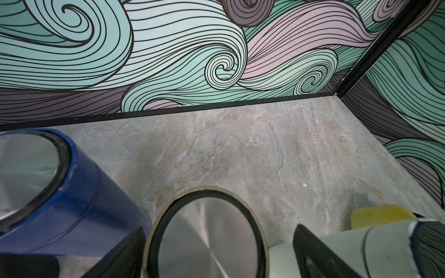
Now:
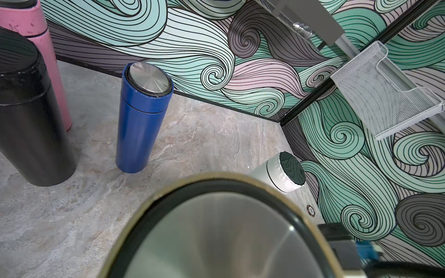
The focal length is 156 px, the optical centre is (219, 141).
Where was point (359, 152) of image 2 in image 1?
out of view
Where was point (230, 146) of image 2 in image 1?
[270, 160]
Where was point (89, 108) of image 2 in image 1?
hidden
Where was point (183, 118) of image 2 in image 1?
[194, 144]
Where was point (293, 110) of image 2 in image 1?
[356, 69]
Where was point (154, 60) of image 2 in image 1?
[141, 82]
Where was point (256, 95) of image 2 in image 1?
[291, 70]
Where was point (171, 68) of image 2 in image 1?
[166, 83]
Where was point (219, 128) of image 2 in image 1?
[247, 138]
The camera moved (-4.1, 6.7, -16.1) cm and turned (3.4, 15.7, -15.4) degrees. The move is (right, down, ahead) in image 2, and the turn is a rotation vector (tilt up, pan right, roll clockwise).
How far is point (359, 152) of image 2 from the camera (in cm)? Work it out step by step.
Same point in image 1: out of view, so can't triangulate
Depth by eye ≈ 59.5 cm
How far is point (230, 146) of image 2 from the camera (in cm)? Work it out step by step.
Same point in image 1: (270, 160)
Lens distortion: small
With the camera's turn undone = (270, 160) rotated by (-3.4, -15.7, 15.4) degrees = (219, 175)
Shift in y = 175 − 146 = 29 px
Pixels from centre = 175 − 141 = 34 px
Depth = (focal length × move down − pixels from centre × move ahead) / shift = (156 × 6.7 − 34 × (-16.1)) / 29 = (1045.2 − (-547.4)) / 29 = 1592.6 / 29 = 54.9 cm
